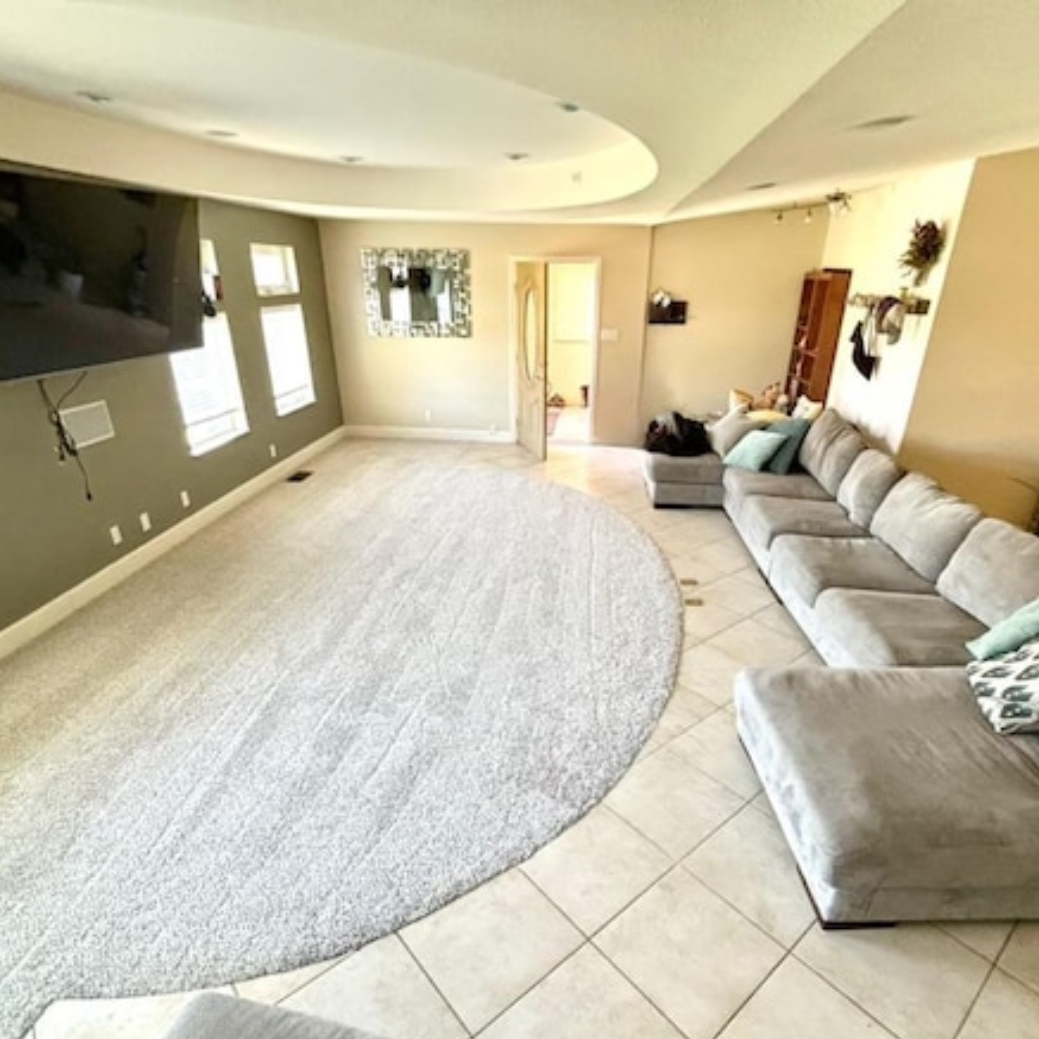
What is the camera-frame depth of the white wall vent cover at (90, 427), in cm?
383.8
